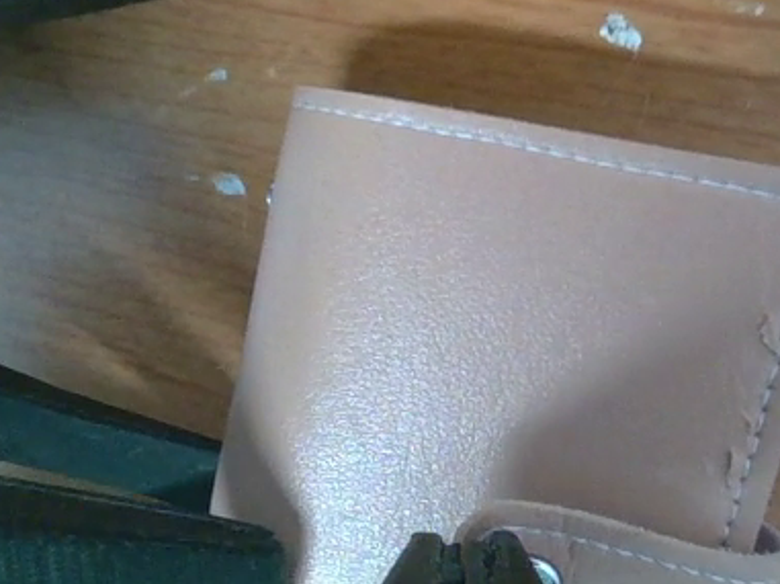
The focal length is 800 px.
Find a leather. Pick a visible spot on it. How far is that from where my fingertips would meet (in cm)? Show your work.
Where the fingertips would meet: at (472, 566), depth ≈ 9.6 cm
Leather: at (539, 332), depth ≈ 10.0 cm
Forward = object depth - fingertip depth = 10.0 - 9.6 = 0.4 cm
Right of the fingertips ≈ 0.8 cm
Down from the fingertips ≈ -2.8 cm
Total distance = sqrt(forward^2 + right^2 + down^2) = sqrt(0.4^2 + 0.8^2 + (-2.8)^2) = 2.9 cm
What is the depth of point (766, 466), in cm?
9.3
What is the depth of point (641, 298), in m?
0.096
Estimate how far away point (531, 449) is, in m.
0.100
